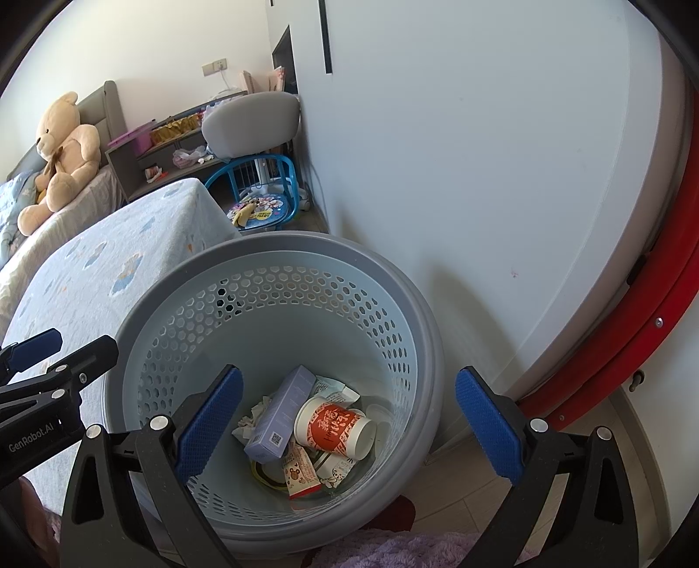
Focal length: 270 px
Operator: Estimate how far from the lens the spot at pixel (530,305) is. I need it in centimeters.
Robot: Close to 16.3 centimeters.
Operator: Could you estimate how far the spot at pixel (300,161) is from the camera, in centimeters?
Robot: Maybe 110.4 centimeters.
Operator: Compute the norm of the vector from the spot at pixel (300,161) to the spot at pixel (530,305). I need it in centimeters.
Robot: I'd say 117.4 centimeters.
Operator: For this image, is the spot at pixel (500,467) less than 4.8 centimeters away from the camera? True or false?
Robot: false
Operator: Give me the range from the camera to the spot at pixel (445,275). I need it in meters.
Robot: 0.278 meters.
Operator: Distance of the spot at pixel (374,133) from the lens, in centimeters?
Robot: 33.5 centimeters from the camera.
